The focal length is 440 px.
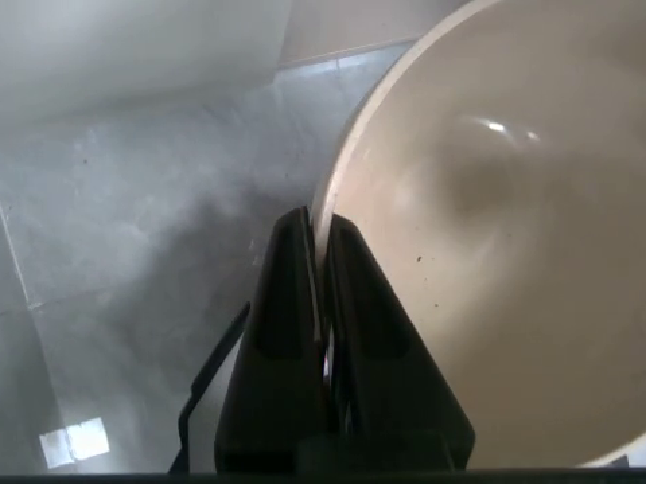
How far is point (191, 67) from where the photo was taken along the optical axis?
0.44 metres

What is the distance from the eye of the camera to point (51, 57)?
0.33 metres

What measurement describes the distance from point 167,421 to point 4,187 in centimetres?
43.1

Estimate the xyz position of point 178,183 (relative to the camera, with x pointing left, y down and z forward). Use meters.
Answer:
(0.222, -0.090, 0.656)

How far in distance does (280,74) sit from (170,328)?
43.5 cm

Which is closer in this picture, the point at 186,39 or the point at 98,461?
the point at 186,39

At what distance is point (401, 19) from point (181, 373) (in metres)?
0.61

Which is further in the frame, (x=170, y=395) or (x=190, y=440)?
(x=170, y=395)

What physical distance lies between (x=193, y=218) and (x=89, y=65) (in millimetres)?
321

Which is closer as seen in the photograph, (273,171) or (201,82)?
(201,82)

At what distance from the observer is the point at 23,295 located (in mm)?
611

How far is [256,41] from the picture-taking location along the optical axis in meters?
0.42

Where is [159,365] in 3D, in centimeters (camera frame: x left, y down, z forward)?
(25.7, 19.3, 66.7)

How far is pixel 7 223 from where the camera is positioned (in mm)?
598

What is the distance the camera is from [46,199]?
0.61 meters

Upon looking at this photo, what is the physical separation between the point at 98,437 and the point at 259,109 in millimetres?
576

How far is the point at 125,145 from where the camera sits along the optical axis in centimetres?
63.5

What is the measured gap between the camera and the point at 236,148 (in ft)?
2.21

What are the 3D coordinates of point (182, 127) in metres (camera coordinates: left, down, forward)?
(0.215, -0.176, 0.654)

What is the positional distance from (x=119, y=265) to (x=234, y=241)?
0.18m

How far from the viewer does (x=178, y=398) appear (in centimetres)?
67.6
